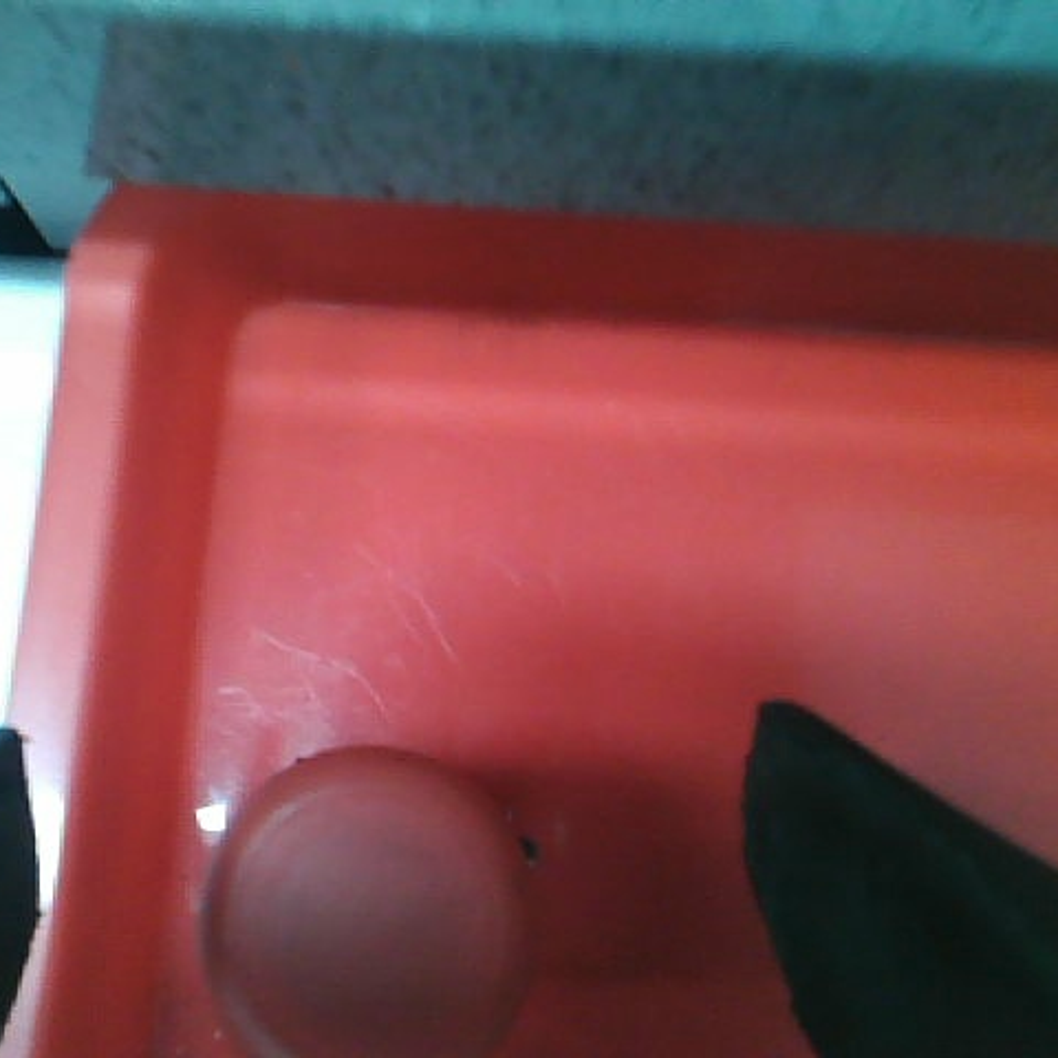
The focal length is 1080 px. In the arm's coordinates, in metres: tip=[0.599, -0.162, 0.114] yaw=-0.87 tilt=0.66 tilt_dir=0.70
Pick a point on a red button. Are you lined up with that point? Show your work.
Red button: pixel (373, 904)
Going straight down, the gripper lands at: (408, 803)
Error right in the image: about -0.004 m
Error up in the image: about -0.011 m
Image right, in the arm's axes = (cos(yaw), sin(yaw)) = (cos(-0.87), sin(-0.87)) = (0.645, -0.764)
Image up, in the arm's axes = (-sin(yaw), cos(yaw)) = (0.764, 0.645)
Move = error right * image right + error up * image up = -0.004 * (0.645, -0.764) + (-0.011) * (0.764, 0.645) = (-0.011, -0.004) m
New position = tip + move = (0.599, -0.162) + (-0.011, -0.004) = (0.588, -0.166) m
Distance to move = sqrt((-0.011)^2 + (-0.004)^2) = 0.012 m
Lined up (within 0.02 m)? 0.012 < 0.02, so yes
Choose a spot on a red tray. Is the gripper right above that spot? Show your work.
Red tray: pixel (609, 552)
Going straight down, the gripper lands at: (408, 803)
Error right in the image: about 0.040 m
Error up in the image: about 0.047 m
Image right, in the arm's axes = (cos(yaw), sin(yaw)) = (cos(-0.87), sin(-0.87)) = (0.645, -0.764)
Image up, in the arm's axes = (-sin(yaw), cos(yaw)) = (0.764, 0.645)
Move = error right * image right + error up * image up = 0.040 * (0.645, -0.764) + 0.047 * (0.764, 0.645) = (0.062, 0.000) m
New position = tip + move = (0.599, -0.162) + (0.062, 0.000) = (0.661, -0.162) m
Distance to move = sqrt(0.062^2 + 0.000^2) = 0.062 m
Lined up (within 0.02 m)? 0.062 >= 0.02, so no
